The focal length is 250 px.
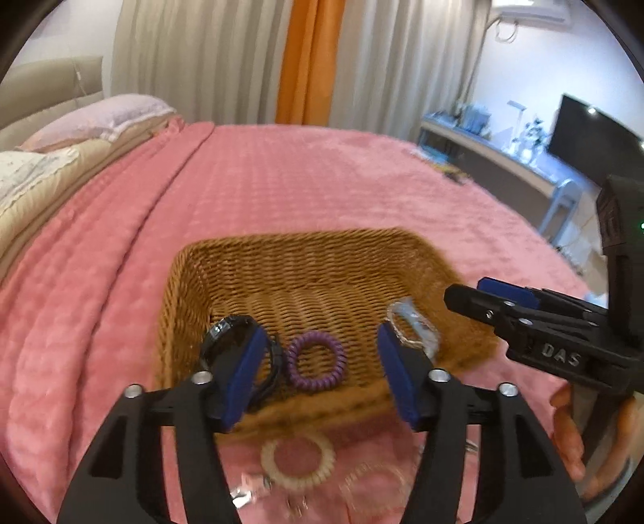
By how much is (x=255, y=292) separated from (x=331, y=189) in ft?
1.08

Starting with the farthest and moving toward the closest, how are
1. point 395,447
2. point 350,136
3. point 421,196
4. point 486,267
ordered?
point 350,136 → point 421,196 → point 486,267 → point 395,447

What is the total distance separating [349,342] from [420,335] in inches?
2.89

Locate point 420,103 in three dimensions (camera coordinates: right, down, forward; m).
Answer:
(0.854, -1.425, 1.688)

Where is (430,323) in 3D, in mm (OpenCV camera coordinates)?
(114, 58, 238)

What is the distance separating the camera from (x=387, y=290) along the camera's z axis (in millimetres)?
289

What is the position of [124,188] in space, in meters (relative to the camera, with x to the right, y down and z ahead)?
(-0.438, -0.177, 0.401)

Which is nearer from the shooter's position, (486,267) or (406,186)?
(486,267)

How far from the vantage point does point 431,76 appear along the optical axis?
1.52 metres

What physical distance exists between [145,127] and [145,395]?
3.264 ft

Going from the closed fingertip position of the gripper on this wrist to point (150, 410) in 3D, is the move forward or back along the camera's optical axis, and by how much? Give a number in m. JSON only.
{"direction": "back", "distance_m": 0.071}

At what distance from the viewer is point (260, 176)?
1.732ft

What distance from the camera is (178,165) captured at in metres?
0.53

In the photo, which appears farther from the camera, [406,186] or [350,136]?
[350,136]

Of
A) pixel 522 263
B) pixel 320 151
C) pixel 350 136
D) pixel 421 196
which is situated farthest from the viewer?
pixel 350 136

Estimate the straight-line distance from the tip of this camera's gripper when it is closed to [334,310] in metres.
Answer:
0.13

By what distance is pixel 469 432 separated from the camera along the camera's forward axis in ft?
0.54

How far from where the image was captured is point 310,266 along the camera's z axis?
27.3cm

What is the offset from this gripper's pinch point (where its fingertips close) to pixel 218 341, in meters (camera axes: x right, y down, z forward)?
(-0.075, 0.019, 0.035)

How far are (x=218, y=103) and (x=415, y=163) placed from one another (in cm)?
144.9

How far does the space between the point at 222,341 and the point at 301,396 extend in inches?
2.92

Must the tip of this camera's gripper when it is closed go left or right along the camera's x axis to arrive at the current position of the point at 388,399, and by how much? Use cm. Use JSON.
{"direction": "right", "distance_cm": 4.2}

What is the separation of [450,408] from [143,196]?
1.768 feet

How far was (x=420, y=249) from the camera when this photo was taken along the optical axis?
288 millimetres

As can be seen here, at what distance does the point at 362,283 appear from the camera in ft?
0.95

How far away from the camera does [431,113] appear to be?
175.3 centimetres

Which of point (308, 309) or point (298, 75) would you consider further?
point (298, 75)
